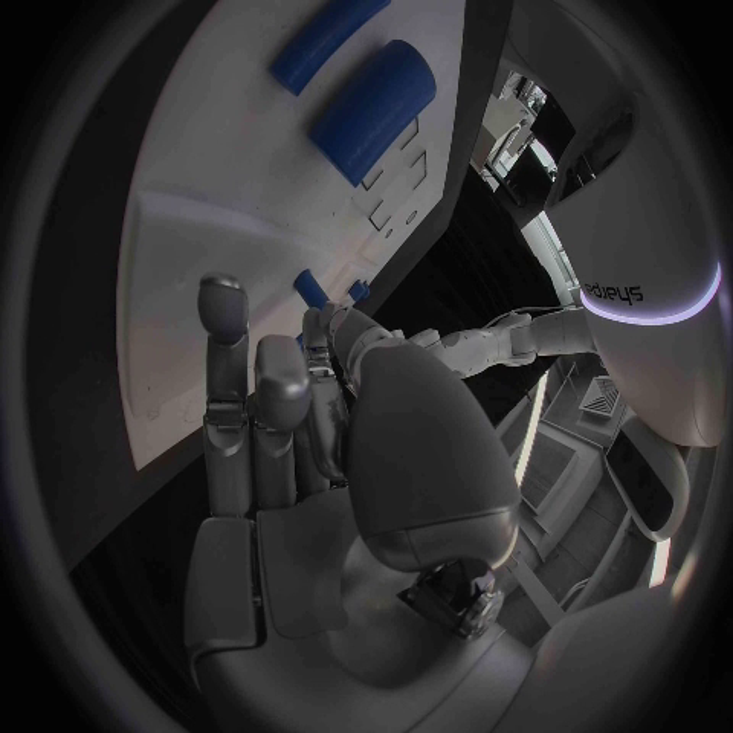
The real-world distance between the surface at [494, 413] and the surface at [446, 278] is approximately 3.1 ft.
Seen from the camera, of the surface at [494, 413] and the surface at [345, 206] the further one is the surface at [494, 413].
The surface at [503, 387] and the surface at [258, 290] sit about 5.7 ft from each other.
Measured from the camera, the surface at [446, 278] is 4.0 ft away.
In this photo, of the surface at [339, 180] and the surface at [503, 387], the more distant one is the surface at [503, 387].
The photo places the surface at [501, 388] at a depth of 4.5 ft.
The depth of the surface at [258, 290] is 0.4 ft.
